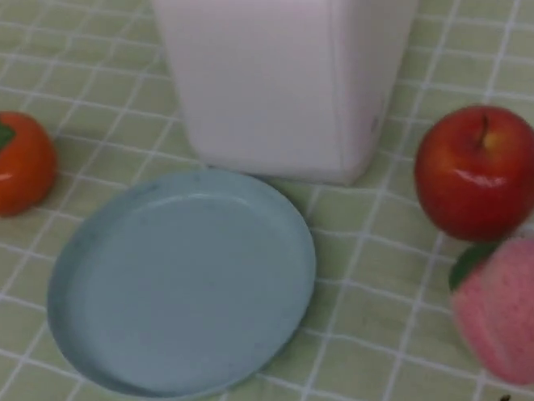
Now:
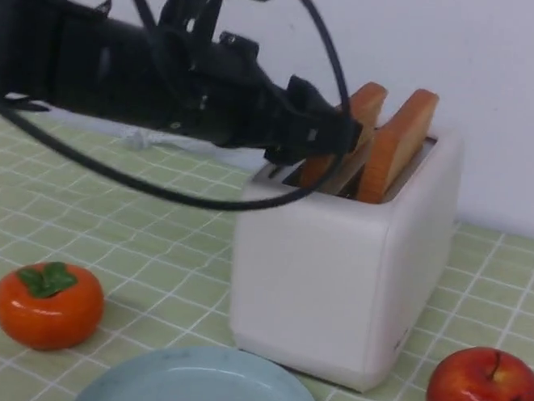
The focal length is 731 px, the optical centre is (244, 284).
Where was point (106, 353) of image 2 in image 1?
[74, 203]
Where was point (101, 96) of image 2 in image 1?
moved
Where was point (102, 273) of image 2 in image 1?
[45, 104]
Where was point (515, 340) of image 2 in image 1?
[510, 67]
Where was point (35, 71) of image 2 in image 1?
moved
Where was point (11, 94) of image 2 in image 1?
moved
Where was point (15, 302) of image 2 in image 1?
out of view
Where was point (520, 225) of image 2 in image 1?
out of view
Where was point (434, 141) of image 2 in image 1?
out of view
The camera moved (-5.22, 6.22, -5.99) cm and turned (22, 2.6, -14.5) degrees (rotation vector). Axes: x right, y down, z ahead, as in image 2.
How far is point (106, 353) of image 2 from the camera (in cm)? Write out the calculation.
In image 1: (74, 203)
Lens distortion: small
With the camera's turn undone = (74, 203) rotated by (-22, -2.6, 14.5) degrees = (25, 440)
Parallax in y = 440 - 353 = 87 px
Pixels from centre = 440 - 284 = 156 px
Depth = (focal length * move down - pixels from centre * move ahead) / parallax = (731 * 6.22 - 156 * (-5.99)) / 87 = (4546.82 - (-934.44)) / 87 = 5481.26 / 87 = 63.0 cm
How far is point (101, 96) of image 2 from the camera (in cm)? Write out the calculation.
In image 1: it moved, so can't triangulate
Estimated depth ~ 40.3 cm
